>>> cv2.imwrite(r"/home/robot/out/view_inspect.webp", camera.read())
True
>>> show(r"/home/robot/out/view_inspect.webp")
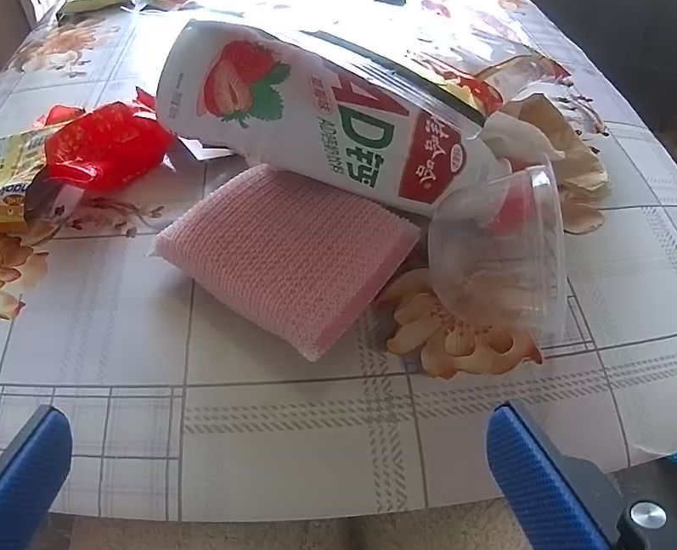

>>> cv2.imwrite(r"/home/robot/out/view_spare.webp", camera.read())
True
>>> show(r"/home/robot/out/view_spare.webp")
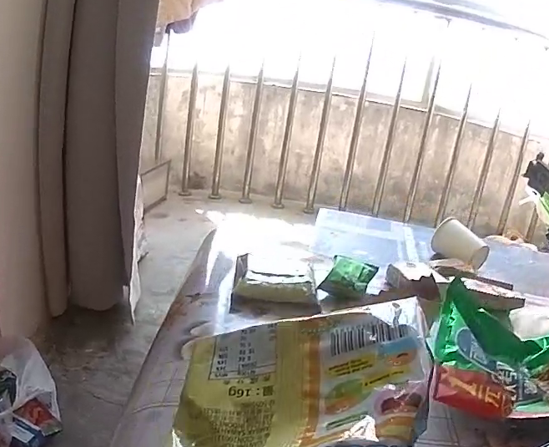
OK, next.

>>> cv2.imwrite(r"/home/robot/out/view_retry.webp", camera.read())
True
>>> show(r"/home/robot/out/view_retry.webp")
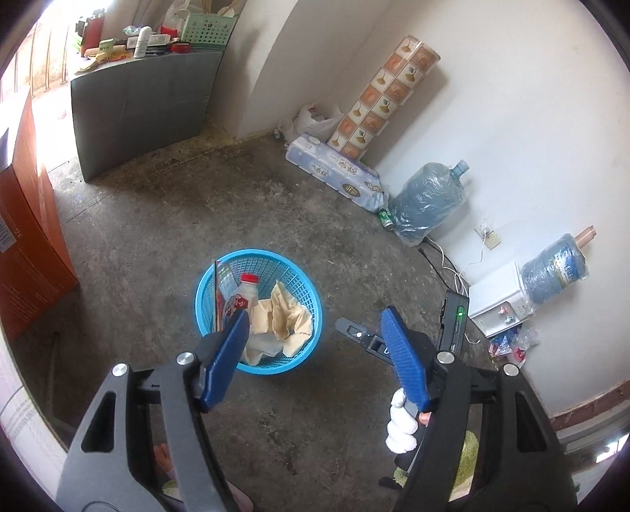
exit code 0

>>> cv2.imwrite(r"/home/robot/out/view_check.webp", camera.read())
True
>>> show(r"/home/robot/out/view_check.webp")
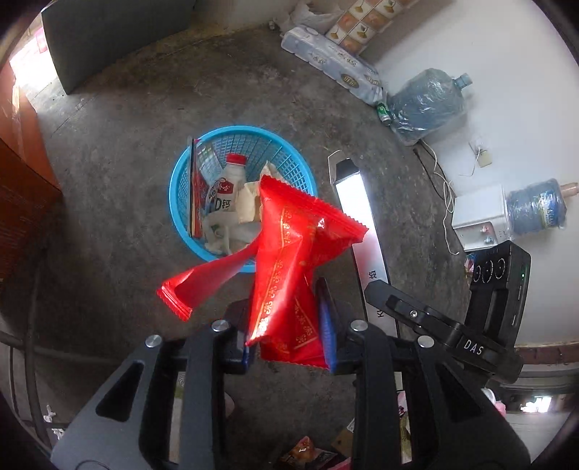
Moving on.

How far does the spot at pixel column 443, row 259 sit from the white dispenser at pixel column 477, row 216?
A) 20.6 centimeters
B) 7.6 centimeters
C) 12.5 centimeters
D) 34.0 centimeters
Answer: D
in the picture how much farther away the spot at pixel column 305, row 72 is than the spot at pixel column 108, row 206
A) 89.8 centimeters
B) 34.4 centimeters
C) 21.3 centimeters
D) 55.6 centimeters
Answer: B
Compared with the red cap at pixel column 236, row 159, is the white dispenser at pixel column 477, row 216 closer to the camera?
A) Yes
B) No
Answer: B
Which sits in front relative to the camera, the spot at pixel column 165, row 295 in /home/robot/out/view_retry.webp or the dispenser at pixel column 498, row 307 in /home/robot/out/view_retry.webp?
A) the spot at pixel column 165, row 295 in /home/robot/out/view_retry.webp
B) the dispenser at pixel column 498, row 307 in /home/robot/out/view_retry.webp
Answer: A
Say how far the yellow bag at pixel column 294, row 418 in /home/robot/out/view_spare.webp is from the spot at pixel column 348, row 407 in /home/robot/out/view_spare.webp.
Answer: 1.5 centimeters.
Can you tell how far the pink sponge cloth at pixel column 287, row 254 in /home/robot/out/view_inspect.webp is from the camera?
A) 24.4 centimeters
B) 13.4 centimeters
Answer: A
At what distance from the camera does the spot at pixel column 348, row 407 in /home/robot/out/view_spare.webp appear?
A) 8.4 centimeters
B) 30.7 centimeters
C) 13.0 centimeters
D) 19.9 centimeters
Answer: C
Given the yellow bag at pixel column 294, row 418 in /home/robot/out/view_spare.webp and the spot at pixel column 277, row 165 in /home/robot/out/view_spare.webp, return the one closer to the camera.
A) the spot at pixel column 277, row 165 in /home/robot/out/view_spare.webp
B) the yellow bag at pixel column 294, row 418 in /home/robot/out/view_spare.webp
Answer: B
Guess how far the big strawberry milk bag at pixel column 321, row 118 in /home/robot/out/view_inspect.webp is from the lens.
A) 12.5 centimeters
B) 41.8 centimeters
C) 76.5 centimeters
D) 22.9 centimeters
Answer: D
